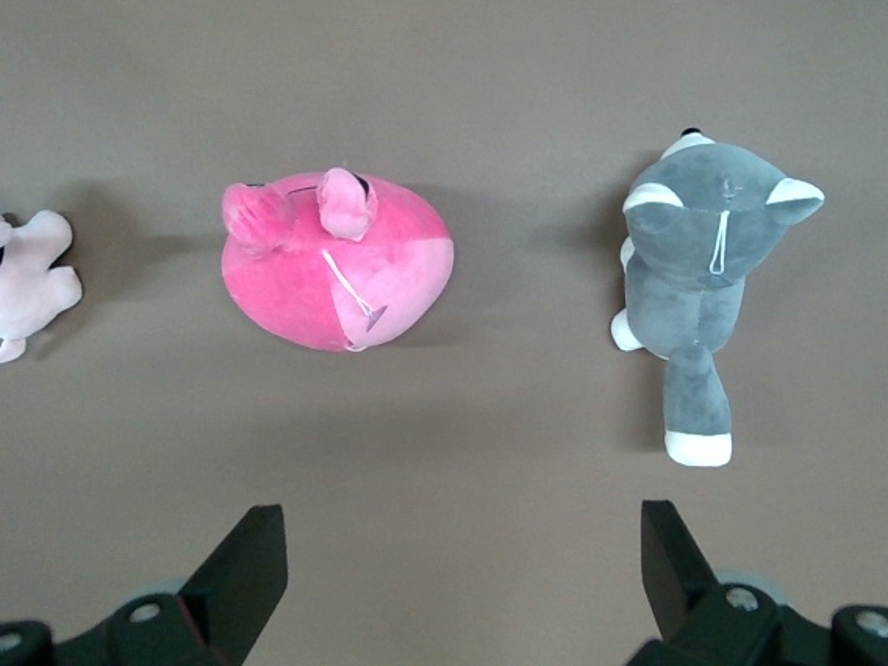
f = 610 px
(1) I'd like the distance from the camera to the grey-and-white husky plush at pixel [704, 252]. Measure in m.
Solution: 0.436 meters
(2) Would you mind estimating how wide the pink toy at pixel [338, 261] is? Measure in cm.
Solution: 18.6 centimeters
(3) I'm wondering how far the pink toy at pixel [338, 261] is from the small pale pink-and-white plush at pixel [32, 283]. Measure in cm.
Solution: 33.3 centimeters
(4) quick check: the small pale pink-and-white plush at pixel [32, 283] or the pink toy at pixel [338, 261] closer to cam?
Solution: The pink toy
